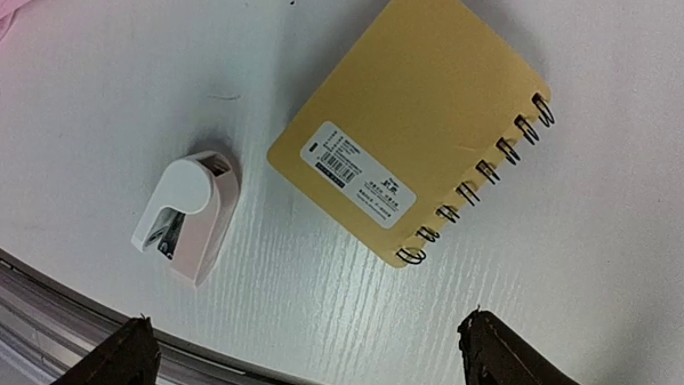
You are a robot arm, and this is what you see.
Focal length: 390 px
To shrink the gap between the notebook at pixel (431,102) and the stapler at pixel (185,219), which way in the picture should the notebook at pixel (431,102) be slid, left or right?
Left
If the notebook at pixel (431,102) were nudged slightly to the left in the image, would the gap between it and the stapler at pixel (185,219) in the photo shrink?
Yes
